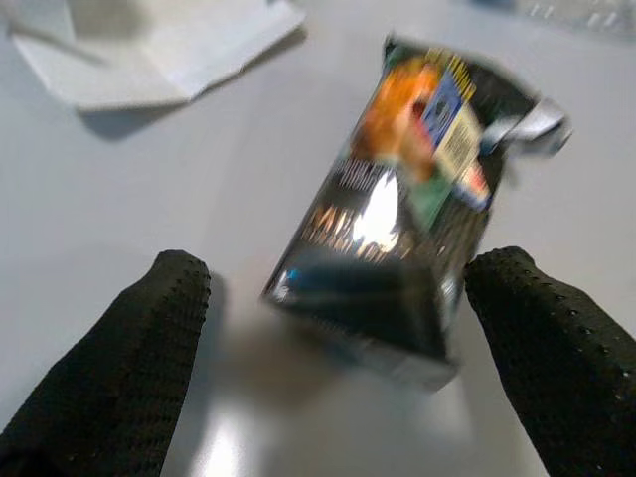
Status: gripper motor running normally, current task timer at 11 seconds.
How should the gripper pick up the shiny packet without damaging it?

Close the fingers gently on its sides so the thin packaging isn't crushed or torn.

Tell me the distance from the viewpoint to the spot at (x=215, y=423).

4 inches

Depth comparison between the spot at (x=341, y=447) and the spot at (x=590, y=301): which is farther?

the spot at (x=341, y=447)

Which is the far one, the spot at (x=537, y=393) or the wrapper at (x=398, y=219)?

the wrapper at (x=398, y=219)

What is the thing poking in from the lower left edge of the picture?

A black textured gripper finger

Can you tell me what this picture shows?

A shiny dark packet with colorful printing lies on a pale, glossy surface between two black textured gripper fingers, with a piece of white material behind it.

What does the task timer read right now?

The task timer reads 11 seconds.

